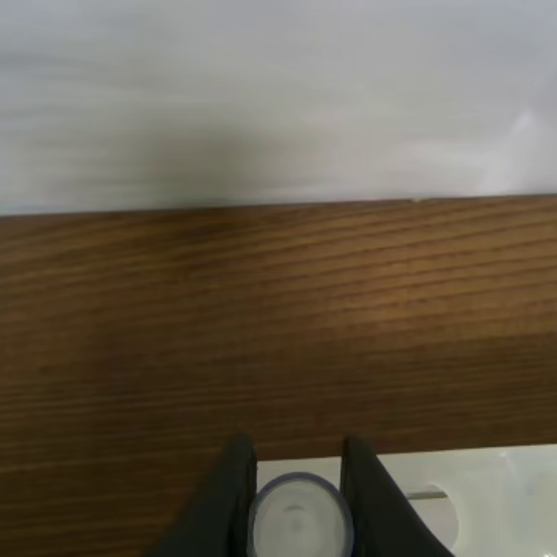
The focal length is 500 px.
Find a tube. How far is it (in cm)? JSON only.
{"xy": [300, 519], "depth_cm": 7.6}
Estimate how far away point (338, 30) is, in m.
0.18
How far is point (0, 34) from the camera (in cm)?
17.8
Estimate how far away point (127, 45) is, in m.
0.18
